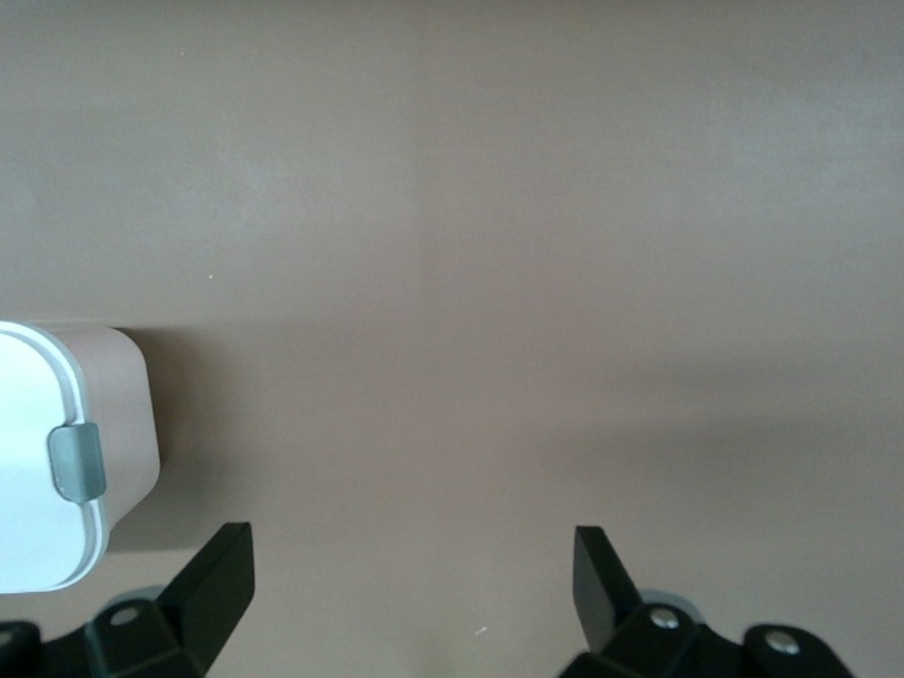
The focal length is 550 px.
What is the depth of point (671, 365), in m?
0.563
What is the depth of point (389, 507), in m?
0.600
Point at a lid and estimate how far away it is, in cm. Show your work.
Position in the image: (51, 462)
Edges: (53, 338), (53, 588)
Apparent size = 588 - 338 = 250 px
Actual size ≈ 21.3 cm
Depth = focal length * actual size / apparent size = 550 * 21.3 / 250 = 46.9 cm
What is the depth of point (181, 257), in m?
0.565
